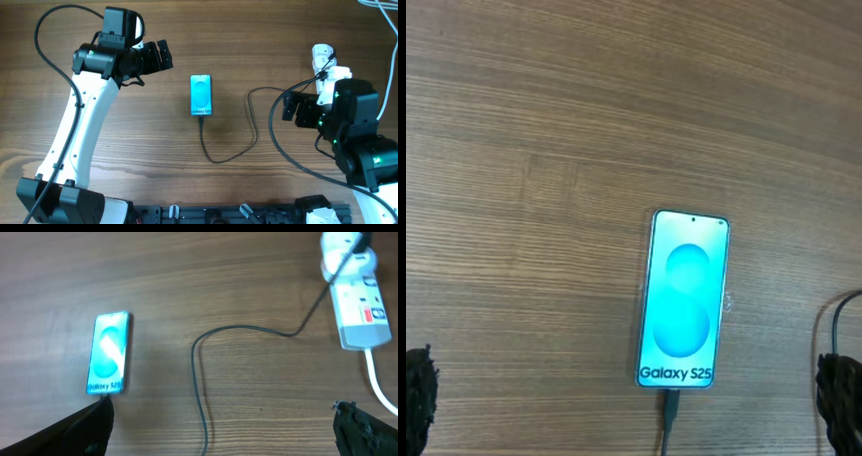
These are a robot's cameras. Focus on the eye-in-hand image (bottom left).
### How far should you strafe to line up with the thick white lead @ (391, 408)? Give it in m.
Right 0.224 m

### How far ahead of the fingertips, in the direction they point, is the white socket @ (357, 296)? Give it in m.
0.265 m

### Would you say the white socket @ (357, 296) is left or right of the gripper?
Right

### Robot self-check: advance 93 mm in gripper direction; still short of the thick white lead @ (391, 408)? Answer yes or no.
Yes

